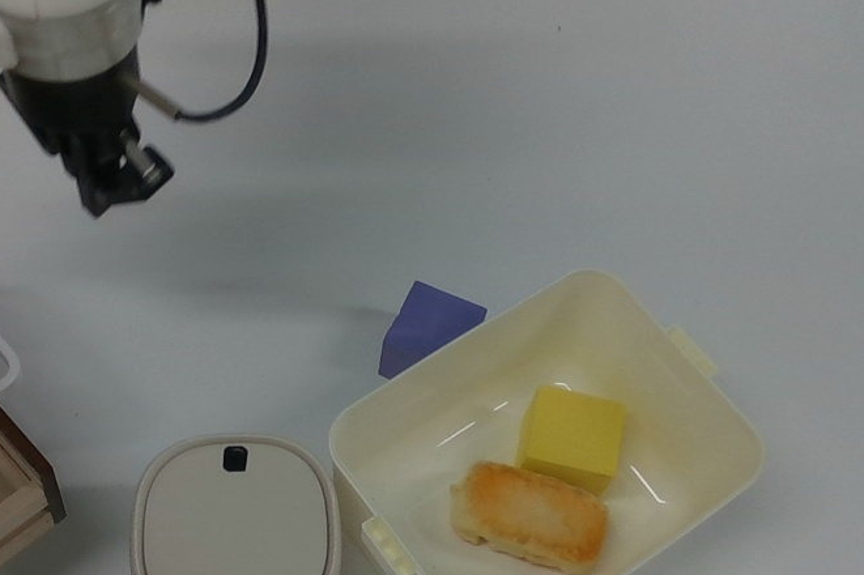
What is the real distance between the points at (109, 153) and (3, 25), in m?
0.123
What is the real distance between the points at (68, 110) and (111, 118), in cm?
2.9
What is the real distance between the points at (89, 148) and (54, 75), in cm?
9.9
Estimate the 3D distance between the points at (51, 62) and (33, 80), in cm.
3.4
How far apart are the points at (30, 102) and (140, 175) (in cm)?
8.0
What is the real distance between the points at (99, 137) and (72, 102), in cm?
4.7
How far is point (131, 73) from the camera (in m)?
0.637
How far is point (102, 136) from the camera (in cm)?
66.4
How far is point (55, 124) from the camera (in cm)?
64.0
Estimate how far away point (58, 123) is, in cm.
63.9
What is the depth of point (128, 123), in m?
0.666
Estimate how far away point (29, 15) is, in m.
0.549
